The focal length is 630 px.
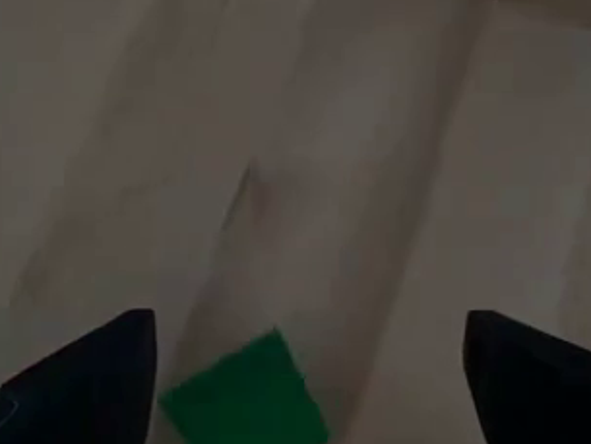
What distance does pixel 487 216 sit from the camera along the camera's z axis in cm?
17.9

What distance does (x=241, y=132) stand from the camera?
0.181 meters

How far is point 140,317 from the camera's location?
0.328 feet

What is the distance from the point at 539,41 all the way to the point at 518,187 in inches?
1.90

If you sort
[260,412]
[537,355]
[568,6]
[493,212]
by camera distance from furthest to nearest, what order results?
[568,6]
[493,212]
[260,412]
[537,355]

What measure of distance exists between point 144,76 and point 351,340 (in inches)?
3.80

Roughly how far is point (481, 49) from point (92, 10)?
0.390 feet

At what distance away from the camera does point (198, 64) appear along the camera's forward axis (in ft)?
0.611

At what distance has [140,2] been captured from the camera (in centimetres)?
19.1

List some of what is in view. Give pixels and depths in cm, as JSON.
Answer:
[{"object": "small green cube", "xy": [245, 412], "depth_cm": 15.7}]

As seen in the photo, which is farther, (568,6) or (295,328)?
(568,6)

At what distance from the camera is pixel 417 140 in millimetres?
184

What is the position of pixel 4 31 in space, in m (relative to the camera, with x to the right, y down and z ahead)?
(-0.088, -0.057, 0.185)

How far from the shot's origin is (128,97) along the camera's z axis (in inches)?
7.16

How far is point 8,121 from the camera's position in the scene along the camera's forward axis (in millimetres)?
178

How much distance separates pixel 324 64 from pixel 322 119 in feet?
0.058

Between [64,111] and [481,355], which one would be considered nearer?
[481,355]

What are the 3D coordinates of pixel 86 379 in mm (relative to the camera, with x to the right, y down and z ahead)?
(-26, 19, 75)
